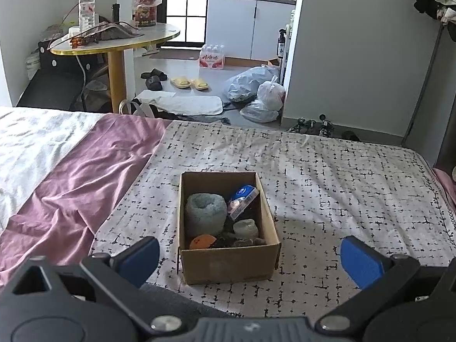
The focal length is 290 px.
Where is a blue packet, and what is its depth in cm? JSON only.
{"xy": [241, 198], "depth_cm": 52.6}
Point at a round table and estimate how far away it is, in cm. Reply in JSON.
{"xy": [115, 44], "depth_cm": 82.1}
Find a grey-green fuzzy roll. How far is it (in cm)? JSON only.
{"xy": [205, 212], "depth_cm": 49.1}
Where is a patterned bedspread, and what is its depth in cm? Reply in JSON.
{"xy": [332, 190], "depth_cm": 70.0}
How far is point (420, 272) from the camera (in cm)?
8.3
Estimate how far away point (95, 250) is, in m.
0.468
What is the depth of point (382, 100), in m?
1.718
